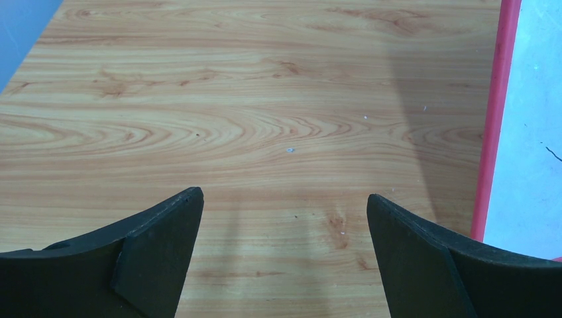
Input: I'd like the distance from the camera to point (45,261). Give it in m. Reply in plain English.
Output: Estimated at 0.052 metres.
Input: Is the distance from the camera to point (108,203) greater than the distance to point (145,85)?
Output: Nope
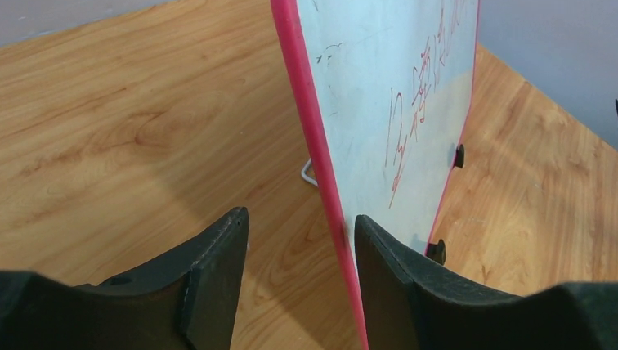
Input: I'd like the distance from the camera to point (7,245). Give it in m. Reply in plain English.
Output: Estimated at 0.235 metres.
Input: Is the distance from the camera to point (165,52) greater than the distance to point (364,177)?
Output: Yep
